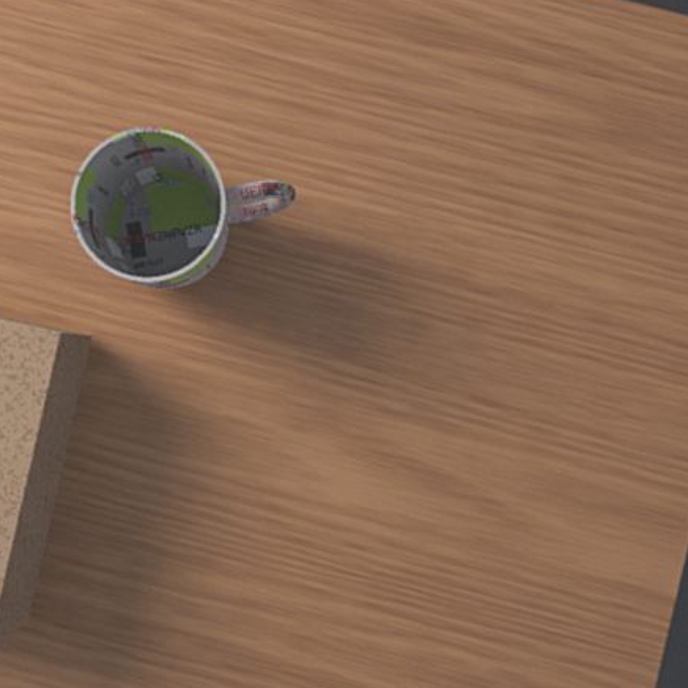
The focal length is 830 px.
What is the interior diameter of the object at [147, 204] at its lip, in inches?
3.1 inches.
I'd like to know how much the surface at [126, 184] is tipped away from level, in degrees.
85 degrees.
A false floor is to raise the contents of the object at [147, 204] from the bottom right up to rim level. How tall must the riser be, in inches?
3.9 inches.
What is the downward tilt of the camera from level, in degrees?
85 degrees.
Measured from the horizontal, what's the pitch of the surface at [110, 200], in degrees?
86 degrees.
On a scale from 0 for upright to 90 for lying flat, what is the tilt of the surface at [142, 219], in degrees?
90 degrees.
